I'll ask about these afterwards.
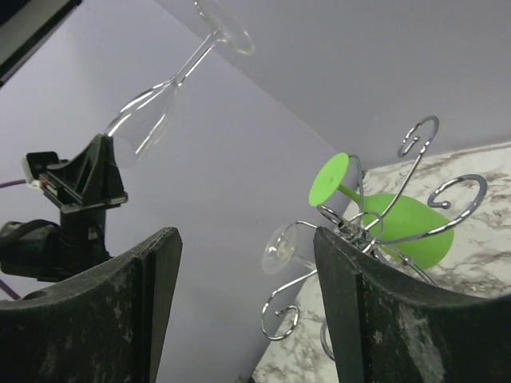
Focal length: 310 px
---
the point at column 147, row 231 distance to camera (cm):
81
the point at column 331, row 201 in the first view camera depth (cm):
101
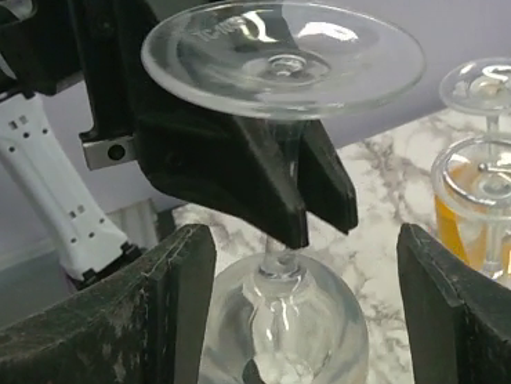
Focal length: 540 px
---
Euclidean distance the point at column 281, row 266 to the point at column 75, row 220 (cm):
45
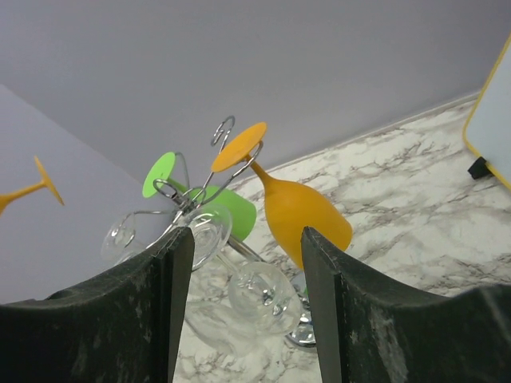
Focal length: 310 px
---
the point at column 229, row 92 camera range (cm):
73
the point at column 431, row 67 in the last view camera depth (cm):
61
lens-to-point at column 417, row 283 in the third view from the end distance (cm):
8
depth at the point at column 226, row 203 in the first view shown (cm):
89
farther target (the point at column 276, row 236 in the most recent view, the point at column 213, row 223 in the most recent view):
point at column 276, row 236 in the most recent view
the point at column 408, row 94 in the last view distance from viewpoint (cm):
66
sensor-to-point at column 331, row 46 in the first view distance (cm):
66
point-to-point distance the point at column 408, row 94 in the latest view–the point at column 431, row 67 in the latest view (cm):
7
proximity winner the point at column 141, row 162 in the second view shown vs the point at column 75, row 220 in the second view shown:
point at column 141, row 162 in the second view shown
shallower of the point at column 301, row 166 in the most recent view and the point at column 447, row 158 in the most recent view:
point at column 447, row 158 in the most recent view
